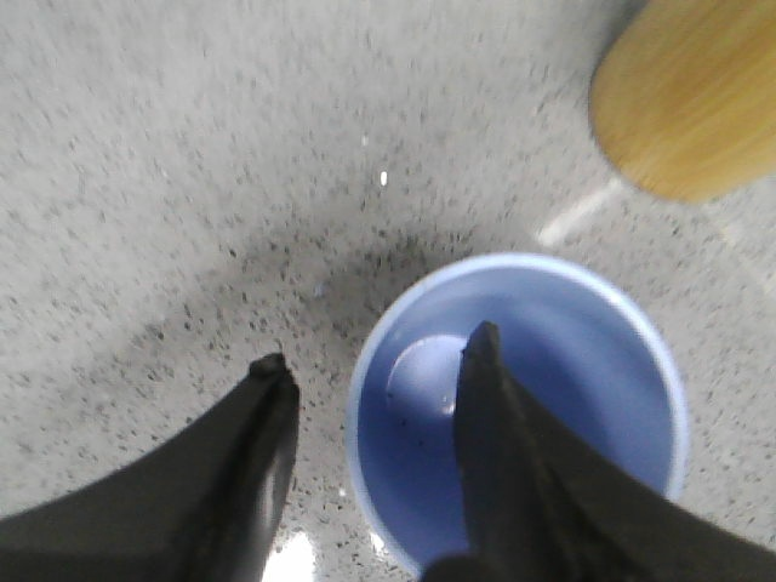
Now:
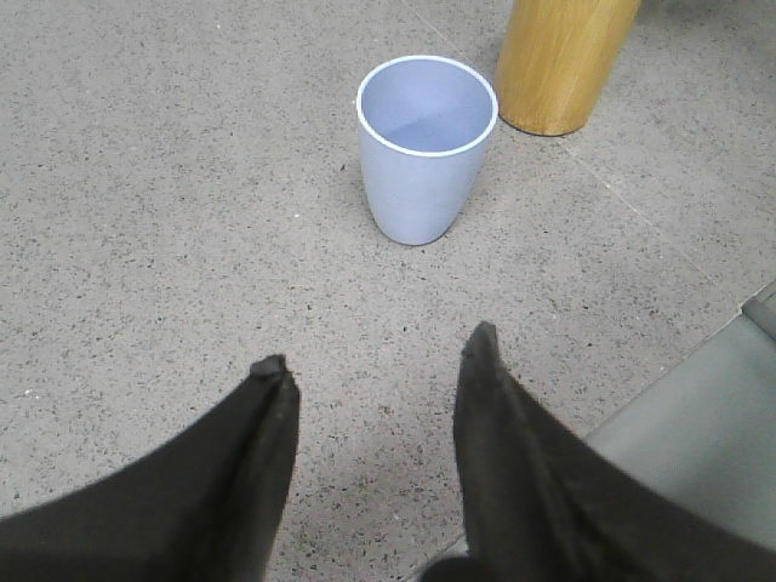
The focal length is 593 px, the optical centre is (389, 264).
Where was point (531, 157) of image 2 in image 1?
[657, 251]
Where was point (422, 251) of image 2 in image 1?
hidden
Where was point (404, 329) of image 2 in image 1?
out of view
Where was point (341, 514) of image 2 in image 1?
out of view
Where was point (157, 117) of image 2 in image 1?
out of view
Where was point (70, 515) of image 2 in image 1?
on the gripper
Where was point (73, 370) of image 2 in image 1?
out of view
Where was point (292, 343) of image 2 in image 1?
out of view
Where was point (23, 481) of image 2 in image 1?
out of view
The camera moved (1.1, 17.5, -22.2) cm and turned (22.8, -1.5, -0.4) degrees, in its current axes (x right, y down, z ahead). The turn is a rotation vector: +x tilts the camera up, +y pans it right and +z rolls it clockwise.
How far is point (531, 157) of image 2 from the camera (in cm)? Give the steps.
Same point in image 1: (657, 251)
Lens distortion: small
Corrected for the turn = (657, 251) rotated by (-22.8, 1.5, 0.4) degrees = (697, 502)
Parallax in y = 502 - 157 = 345 px
Pixels from centre = 502 - 264 = 238 px
Depth = (focal length · move down - pixels from centre · move ahead) / parallax = (593 · 17.5 - 238 · (-22.2)) / 345 = (10377.5 - (-5283.6)) / 345 = 15661.1 / 345 = 45.4 cm
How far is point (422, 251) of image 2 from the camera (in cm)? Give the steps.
Same point in image 1: hidden, so can't triangulate
Depth ≈ 40.5 cm
